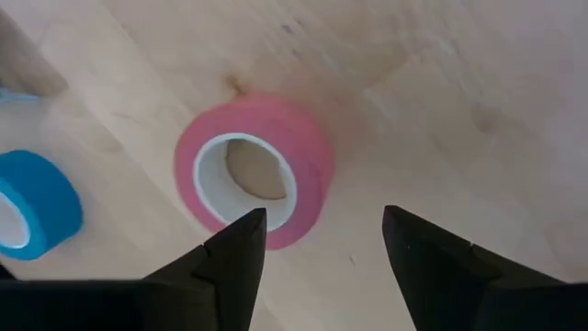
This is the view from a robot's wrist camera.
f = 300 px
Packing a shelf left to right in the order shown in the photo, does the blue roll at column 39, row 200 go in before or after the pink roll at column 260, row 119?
before
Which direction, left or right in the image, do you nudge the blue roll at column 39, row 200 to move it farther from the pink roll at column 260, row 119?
left
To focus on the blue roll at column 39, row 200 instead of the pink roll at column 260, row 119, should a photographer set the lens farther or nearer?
farther
